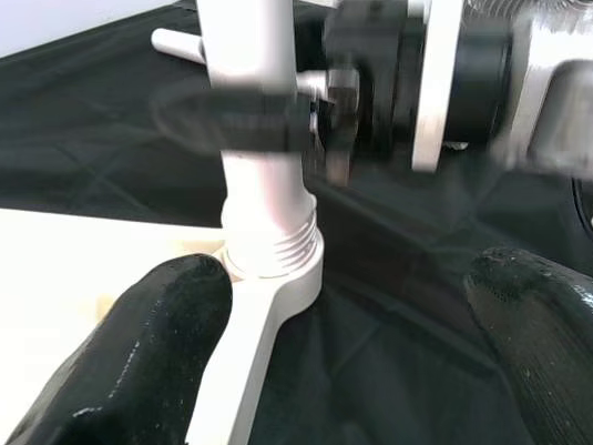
Which is the far one, point (266, 424) or point (336, 104)? point (266, 424)
How far away does point (517, 200) sit from the point where this was shot? Give it in m. 0.330 m
closer to camera: point (349, 147) or point (540, 404)? point (540, 404)
What distance separates point (266, 424) from point (517, 200)? Give it in m. 0.240 m
Point (448, 245) is how far from the camera? Give it in m. 0.303 m
point (380, 152) further than 0.34 m from cam no
How far is point (448, 245) to point (349, 147)? Give it in m. 0.171 m
